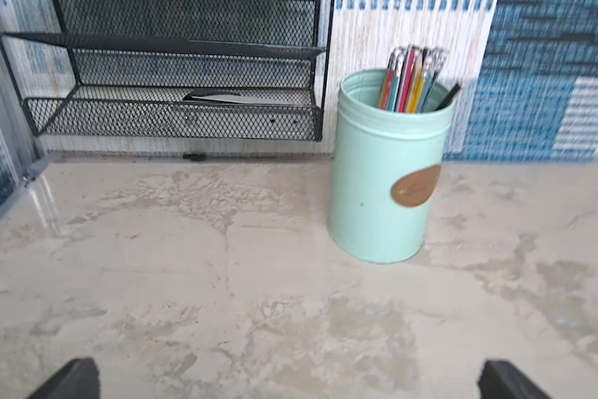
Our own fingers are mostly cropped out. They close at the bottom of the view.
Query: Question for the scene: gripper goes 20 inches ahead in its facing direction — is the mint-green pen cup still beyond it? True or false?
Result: false
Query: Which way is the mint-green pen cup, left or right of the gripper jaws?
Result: right
